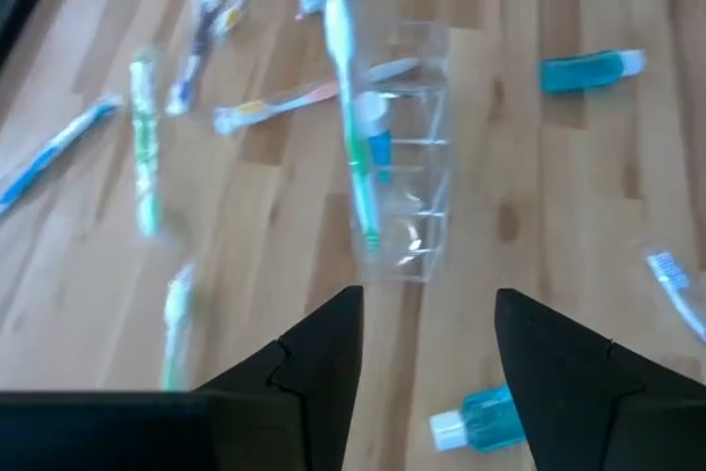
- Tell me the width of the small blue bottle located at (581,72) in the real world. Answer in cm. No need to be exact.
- 3 cm.
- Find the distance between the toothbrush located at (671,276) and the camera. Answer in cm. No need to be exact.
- 32 cm.
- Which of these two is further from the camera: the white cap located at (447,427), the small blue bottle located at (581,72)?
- The small blue bottle.
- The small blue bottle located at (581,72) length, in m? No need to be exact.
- 0.10 m.
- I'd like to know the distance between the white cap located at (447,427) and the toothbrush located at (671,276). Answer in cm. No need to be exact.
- 21 cm.
